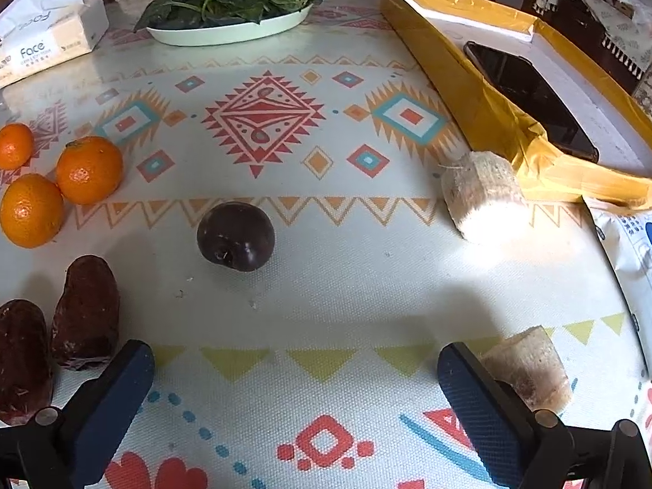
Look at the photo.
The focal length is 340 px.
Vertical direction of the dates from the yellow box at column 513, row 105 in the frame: down
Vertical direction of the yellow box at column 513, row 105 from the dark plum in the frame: up
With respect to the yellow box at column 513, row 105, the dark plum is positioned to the left in the frame.
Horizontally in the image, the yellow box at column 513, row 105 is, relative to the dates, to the right.
